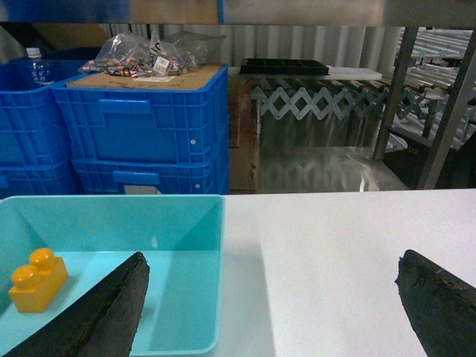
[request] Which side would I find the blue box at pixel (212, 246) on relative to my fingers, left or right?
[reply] Left, I think.
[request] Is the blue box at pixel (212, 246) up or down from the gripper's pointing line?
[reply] It's down.
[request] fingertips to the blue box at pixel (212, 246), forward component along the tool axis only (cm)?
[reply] Still 28.1 cm.
